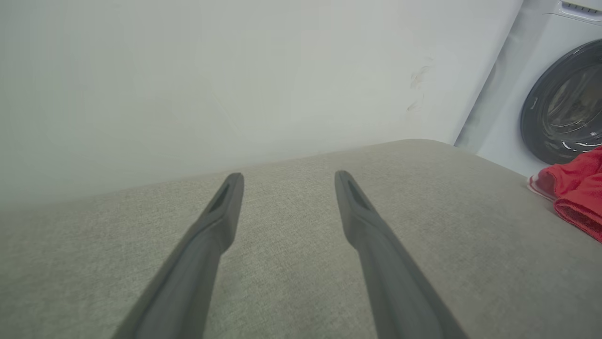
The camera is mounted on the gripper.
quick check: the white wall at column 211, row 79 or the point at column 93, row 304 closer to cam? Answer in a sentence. Looking at the white wall at column 211, row 79 and the point at column 93, row 304, what sits nearer the lens is the point at column 93, row 304.
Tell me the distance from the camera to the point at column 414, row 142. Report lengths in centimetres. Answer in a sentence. The camera is separated from the point at column 414, row 142 by 48.2 cm.
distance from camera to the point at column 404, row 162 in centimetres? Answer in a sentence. Looking through the camera, the point at column 404, row 162 is about 37.6 cm away.
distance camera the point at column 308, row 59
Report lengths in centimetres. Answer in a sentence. Relative to the camera, the point at column 308, row 59 sits at a depth of 45.9 cm.
